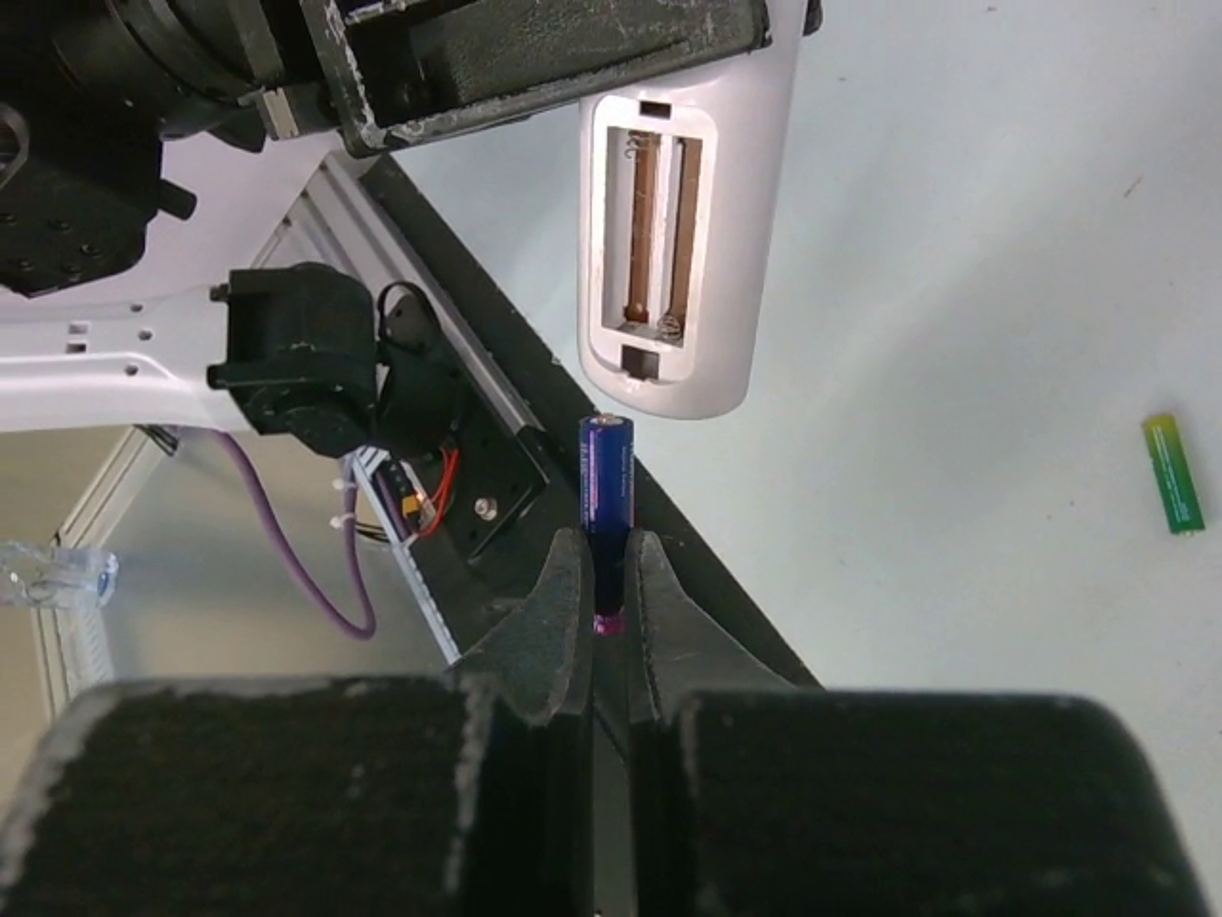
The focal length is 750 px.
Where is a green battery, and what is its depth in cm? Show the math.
Position in the image: (1175, 472)
Edge pixels: (1157, 415), (1188, 531)
Size in pixels = sqrt((1188 - 1157)**2 + (531 - 415)**2) = 120 px
True size ~ 4.4 cm
Distance = focal length * true size / size in pixels = 750 * 4.4 / 120 = 27.5 cm
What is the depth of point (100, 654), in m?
0.691
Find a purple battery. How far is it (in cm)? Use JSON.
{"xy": [606, 488], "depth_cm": 14.0}
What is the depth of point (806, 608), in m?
0.335
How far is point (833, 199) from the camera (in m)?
0.371
